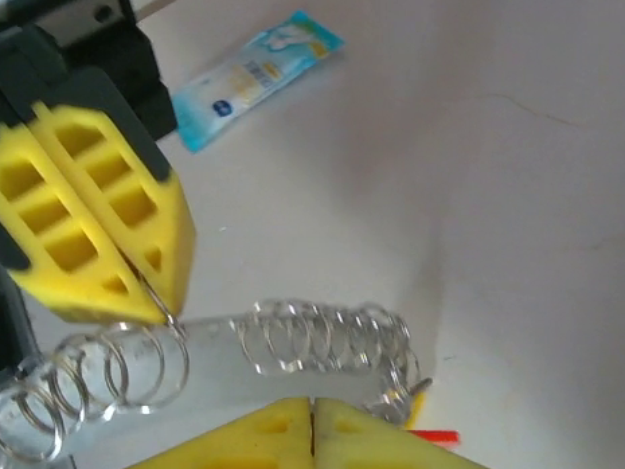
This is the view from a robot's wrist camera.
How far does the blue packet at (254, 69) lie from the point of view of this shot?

Roughly 49.8 cm.

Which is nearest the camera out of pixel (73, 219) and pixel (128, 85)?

Going with pixel (73, 219).

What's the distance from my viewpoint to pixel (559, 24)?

It's roughly 46.2 cm from the lens.

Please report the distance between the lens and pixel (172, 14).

I'd estimate 62.8 cm.

